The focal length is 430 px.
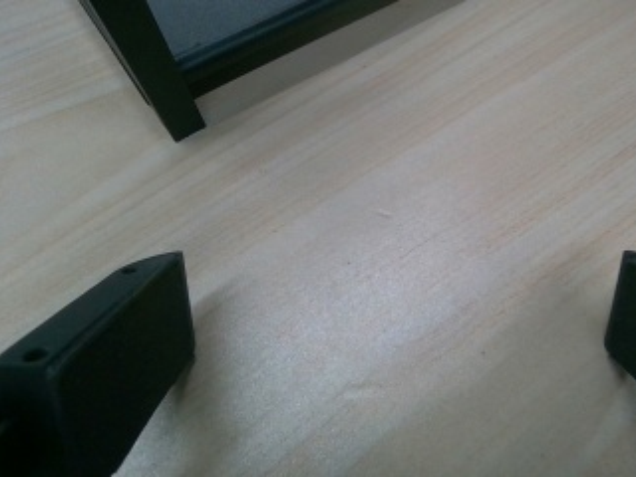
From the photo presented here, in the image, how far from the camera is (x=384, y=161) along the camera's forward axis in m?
0.101

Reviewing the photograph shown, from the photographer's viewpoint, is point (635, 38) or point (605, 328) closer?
point (605, 328)

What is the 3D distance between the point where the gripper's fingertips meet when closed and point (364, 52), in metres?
0.060

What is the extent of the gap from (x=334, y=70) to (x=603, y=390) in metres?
0.097

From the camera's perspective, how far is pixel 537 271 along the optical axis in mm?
85

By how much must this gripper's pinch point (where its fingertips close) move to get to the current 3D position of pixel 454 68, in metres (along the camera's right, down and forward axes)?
(0.017, -0.054, 0.002)

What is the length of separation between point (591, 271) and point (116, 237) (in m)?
0.100

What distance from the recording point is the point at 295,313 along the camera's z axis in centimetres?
8.5

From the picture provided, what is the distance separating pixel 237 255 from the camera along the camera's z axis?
92 millimetres

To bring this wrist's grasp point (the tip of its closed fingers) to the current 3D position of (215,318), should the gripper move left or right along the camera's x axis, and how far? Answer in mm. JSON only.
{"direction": "left", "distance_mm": 39}

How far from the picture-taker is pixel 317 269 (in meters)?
0.089

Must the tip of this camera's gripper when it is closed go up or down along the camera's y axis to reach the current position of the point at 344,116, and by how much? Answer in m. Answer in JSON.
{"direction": "up", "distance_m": 0.038}

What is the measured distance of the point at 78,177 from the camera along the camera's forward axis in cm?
10.5

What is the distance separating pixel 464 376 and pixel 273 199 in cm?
5.4

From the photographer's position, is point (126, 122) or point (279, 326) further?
point (126, 122)

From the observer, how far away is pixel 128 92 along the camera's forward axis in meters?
0.117

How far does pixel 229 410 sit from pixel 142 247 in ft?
0.130

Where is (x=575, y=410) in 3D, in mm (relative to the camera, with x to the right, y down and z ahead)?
(46, 31, 72)

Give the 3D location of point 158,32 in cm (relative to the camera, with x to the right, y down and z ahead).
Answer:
(-3.0, -3.9, 8.4)

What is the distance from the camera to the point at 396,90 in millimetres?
111

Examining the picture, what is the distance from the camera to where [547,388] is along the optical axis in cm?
7.4

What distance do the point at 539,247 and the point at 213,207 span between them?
0.233 feet

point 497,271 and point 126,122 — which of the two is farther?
point 126,122

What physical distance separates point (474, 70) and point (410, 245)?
5.7cm

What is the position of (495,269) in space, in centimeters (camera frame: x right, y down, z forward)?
(3.7, 0.6, 8.6)
